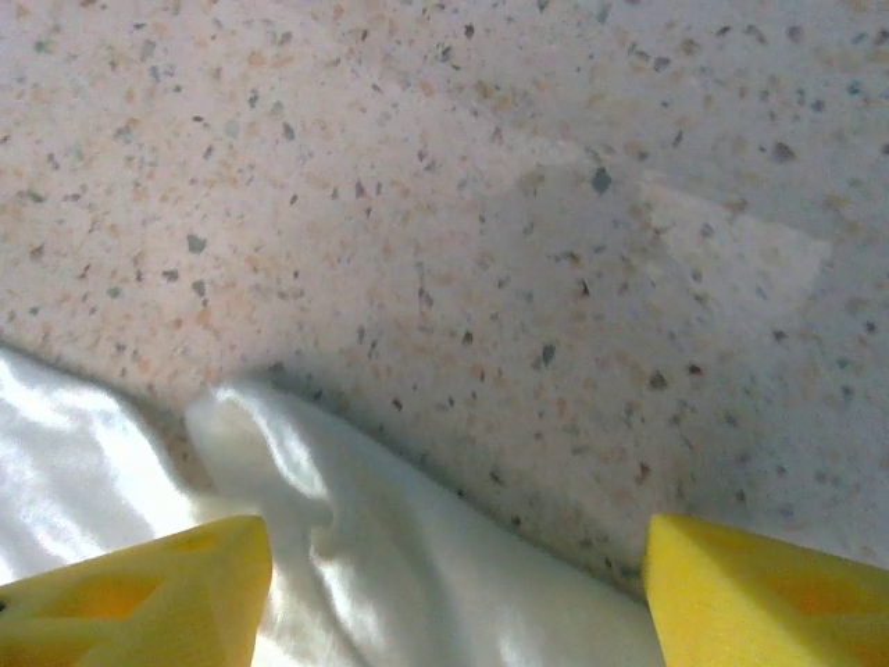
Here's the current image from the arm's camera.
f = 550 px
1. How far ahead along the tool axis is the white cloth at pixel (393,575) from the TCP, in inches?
0.5
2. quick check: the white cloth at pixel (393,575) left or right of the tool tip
left
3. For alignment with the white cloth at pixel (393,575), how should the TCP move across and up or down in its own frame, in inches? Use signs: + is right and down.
(-0.5, 0.9)
